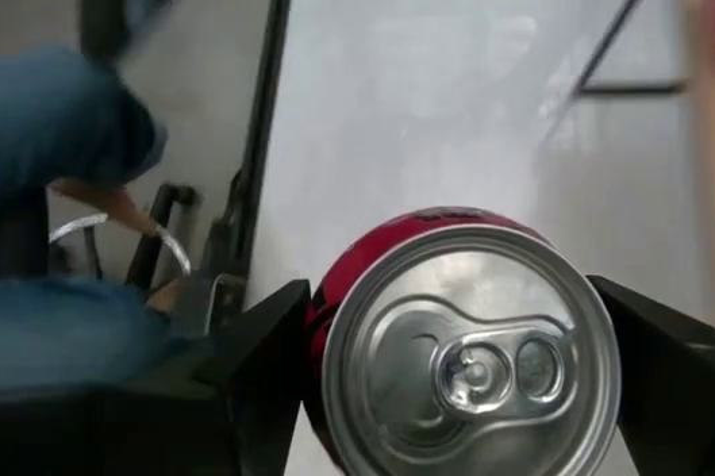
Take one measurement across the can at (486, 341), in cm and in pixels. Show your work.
Actual size ≈ 5.6 cm
Edge pixels: (310, 341), (615, 341)
Size in the image = 615 - 310 = 305 px
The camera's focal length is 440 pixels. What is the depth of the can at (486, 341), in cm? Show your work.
Distance = focal length × actual size / size in the image = 440 × 5.6 / 305 = 8.1 cm
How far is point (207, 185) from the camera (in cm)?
115.6
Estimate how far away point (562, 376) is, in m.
0.075
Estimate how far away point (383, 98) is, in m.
0.363
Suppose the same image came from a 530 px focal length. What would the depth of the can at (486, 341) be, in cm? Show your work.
Distance = focal length × actual size / size in the image = 530 × 5.6 / 305 = 9.7 cm
